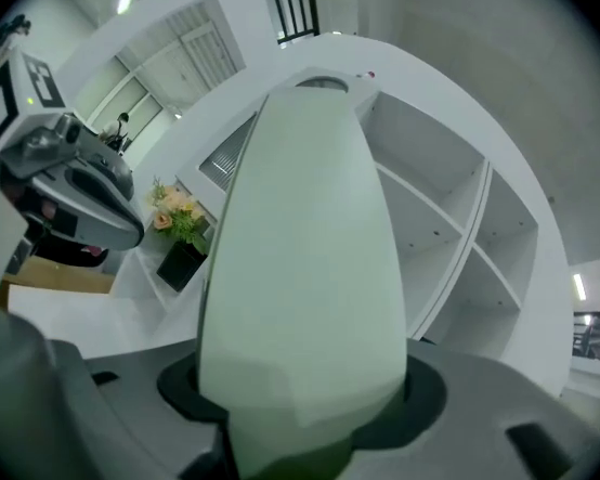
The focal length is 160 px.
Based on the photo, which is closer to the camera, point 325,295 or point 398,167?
point 325,295

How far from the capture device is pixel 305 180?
7.4cm

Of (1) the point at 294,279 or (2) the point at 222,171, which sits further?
(2) the point at 222,171

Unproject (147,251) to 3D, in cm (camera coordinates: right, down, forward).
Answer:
(-48.8, 3.1, 40.8)

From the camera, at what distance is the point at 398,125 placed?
467mm

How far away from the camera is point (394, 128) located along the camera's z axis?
48.6 centimetres

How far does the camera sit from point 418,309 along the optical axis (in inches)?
10.25

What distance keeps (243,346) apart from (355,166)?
9.6 centimetres

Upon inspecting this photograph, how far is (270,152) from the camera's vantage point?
3.24 inches

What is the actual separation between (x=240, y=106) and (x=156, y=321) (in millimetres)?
1276

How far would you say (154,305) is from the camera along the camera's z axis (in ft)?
1.631

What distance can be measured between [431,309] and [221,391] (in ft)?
1.156

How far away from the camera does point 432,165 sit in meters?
0.478

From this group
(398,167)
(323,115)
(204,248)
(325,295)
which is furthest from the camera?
(398,167)

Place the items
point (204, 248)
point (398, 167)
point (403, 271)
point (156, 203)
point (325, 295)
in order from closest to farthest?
1. point (325, 295)
2. point (156, 203)
3. point (204, 248)
4. point (403, 271)
5. point (398, 167)

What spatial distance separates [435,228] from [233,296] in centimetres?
44.1

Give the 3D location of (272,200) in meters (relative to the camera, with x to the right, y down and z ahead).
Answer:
(-0.012, -0.017, 0.068)

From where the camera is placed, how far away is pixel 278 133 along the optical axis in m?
0.091

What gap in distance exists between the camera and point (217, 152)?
403 millimetres

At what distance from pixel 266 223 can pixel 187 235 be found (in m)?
0.341

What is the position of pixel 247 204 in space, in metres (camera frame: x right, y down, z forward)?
(-0.022, -0.015, 0.066)

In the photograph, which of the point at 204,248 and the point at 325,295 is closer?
the point at 325,295

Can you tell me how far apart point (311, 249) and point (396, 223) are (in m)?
0.471
